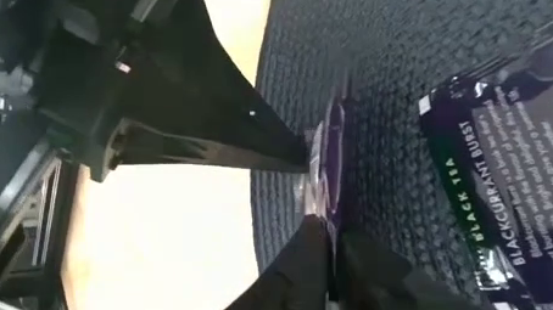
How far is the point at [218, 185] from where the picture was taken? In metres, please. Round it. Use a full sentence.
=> The distance from the camera to the point at [218, 185] is 0.22 m.
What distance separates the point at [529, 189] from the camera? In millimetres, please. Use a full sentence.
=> The point at [529, 189] is at a depth of 98 mm.
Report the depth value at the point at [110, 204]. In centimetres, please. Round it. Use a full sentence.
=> Relative to the camera, the point at [110, 204] sits at a depth of 39 cm.
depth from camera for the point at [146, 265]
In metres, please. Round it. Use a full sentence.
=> The depth of the point at [146, 265] is 0.31 m.
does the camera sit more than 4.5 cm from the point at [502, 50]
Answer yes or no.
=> Yes.
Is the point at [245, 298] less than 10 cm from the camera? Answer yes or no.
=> Yes.
